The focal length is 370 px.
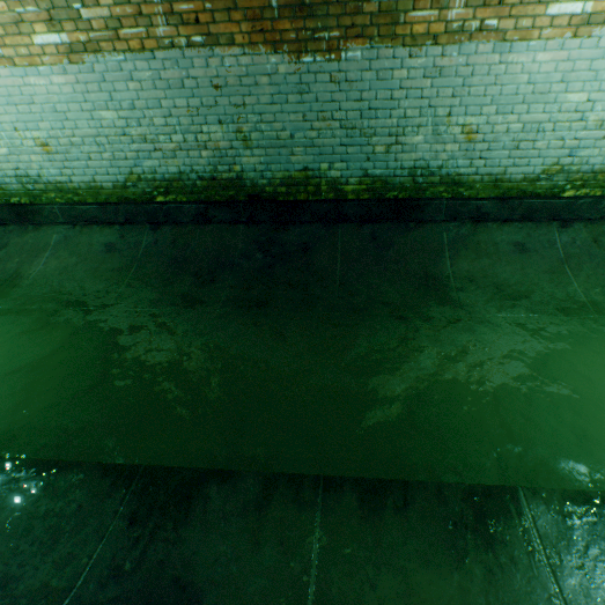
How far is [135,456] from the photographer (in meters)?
2.90

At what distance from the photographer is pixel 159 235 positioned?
483cm

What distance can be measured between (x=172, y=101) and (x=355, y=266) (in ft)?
8.94

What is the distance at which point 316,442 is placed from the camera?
283cm

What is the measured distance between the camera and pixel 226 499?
245 cm

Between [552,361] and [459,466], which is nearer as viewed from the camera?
[459,466]

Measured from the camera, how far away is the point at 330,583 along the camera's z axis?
79.1 inches

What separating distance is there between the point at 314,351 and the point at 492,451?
1.67 m

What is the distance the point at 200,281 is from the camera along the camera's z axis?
435cm

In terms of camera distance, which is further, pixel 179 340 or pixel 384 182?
pixel 384 182

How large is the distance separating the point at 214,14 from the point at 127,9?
33.5 inches

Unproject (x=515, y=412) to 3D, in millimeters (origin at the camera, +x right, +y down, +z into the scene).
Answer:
(1678, 858, 2855)

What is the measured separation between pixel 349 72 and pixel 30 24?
3.24 metres

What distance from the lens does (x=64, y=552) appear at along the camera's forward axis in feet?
7.47

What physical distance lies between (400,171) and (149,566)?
414 centimetres

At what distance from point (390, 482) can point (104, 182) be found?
15.6ft

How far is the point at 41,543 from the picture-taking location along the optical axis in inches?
92.0

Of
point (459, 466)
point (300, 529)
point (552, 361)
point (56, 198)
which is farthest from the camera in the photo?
point (56, 198)

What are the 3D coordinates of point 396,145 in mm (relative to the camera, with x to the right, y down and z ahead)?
(1062, -1773, 4032)

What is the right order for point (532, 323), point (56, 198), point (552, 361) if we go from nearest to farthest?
1. point (552, 361)
2. point (532, 323)
3. point (56, 198)

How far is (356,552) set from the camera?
2125 millimetres

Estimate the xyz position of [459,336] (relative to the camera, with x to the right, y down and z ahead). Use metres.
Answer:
(1.54, 0.32, 3.54)

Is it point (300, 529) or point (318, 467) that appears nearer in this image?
point (300, 529)
